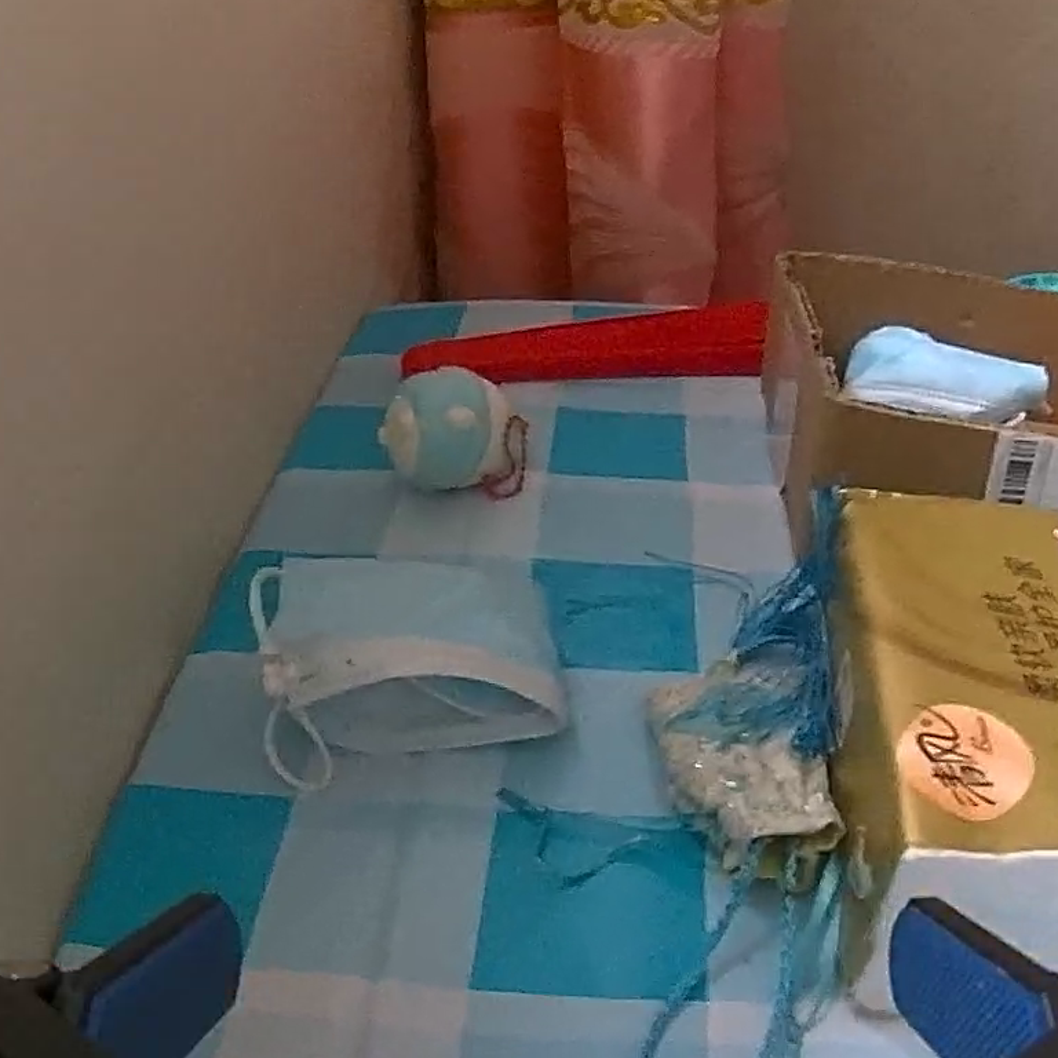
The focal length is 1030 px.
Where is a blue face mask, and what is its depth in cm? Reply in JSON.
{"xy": [382, 655], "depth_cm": 26.7}
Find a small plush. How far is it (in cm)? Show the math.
Position in the image: (451, 431)
Edges: (381, 423), (525, 436)
Apparent size = sqrt((525 - 381)**2 + (436 - 423)**2) = 145 px
True size ~ 5.4 cm
Distance from the camera = focal length * true size / apparent size = 1030 * 5.4 / 145 = 38.4 cm
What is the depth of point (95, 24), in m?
0.213
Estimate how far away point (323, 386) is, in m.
0.461
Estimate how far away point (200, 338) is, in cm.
31.9
